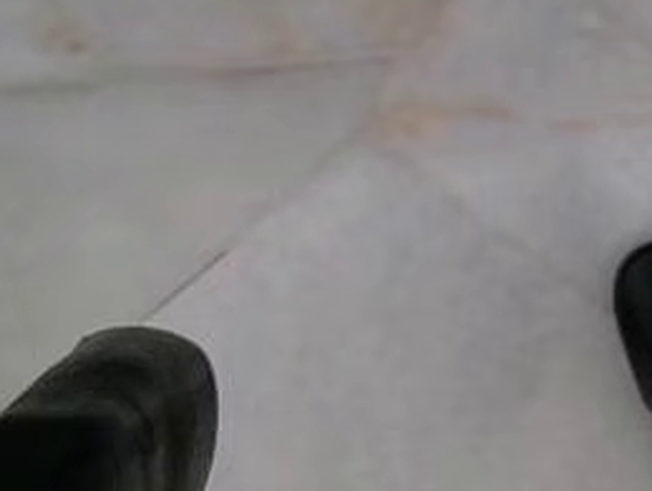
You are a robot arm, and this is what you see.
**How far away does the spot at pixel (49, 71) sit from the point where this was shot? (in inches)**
27.2 inches, roughly.

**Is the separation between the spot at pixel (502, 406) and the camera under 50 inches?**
yes

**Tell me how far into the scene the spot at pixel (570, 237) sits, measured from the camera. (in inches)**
Close to 24.4 inches.

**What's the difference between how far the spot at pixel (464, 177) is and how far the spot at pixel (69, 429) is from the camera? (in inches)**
Just about 22.0 inches.

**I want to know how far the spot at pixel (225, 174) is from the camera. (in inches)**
Roughly 26.2 inches.

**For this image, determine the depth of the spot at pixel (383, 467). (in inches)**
About 25.4 inches.

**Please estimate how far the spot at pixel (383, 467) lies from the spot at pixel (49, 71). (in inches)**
~13.0 inches

